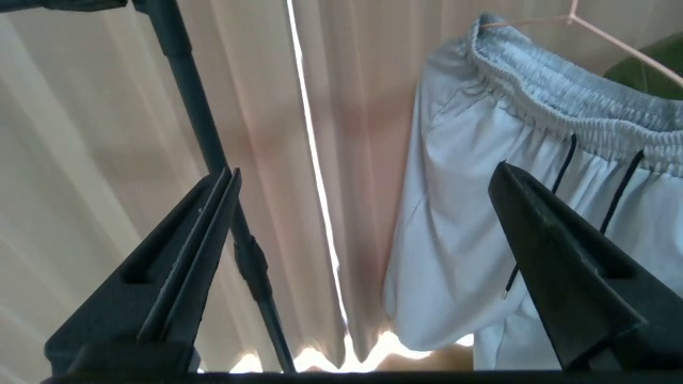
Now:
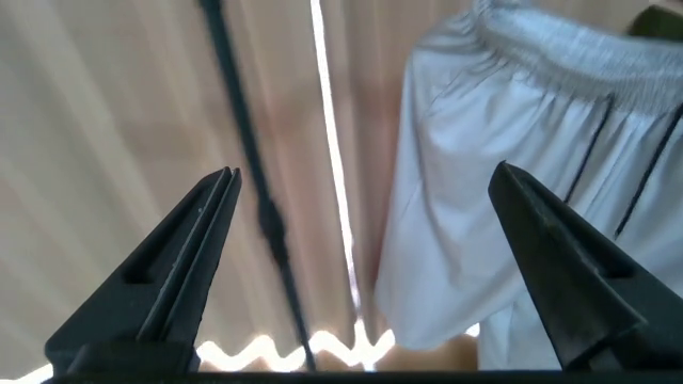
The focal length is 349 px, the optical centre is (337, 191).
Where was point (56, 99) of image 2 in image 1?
[24, 124]
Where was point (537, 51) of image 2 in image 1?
[514, 83]
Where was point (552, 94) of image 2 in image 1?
[529, 126]
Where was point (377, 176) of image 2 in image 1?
[361, 193]
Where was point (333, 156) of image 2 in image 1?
[316, 175]
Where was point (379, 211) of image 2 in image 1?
[364, 227]
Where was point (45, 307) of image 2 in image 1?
[18, 334]
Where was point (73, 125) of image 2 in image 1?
[43, 150]
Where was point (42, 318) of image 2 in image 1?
[15, 345]
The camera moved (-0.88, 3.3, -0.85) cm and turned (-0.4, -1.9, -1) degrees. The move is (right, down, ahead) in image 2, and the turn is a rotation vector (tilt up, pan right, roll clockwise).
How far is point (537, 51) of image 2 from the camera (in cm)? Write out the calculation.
Match in image 1: (514, 83)
Lens distortion: small
Corrected for the turn = (514, 83) rotated by (0.4, 1.9, 1) degrees = (531, 82)
Shift in y = 82 − 51 = 31 px
Pixels from centre = 82 − 191 = -109 px
Depth = (focal length × move down − pixels from centre × move ahead) ÷ shift = (349 × 3.3 − (-109) × (-0.85)) ÷ 31 = (1151.7 − 92.65) ÷ 31 = 1059.05 ÷ 31 = 34.2 cm
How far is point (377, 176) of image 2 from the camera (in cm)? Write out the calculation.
Match in image 1: (361, 193)
Lens distortion: small
Corrected for the turn = (361, 193) rotated by (0.4, 1.9, 1) degrees = (373, 191)
Shift in y = 191 − 176 = 15 px
Pixels from centre = 191 − 191 = 0 px
Depth = (focal length × move down − pixels from centre × move ahead) ÷ shift = (349 × 3.3 − 0 × (-0.85)) ÷ 15 = (1151.7 − 0) ÷ 15 = 1151.7 ÷ 15 = 76.8 cm
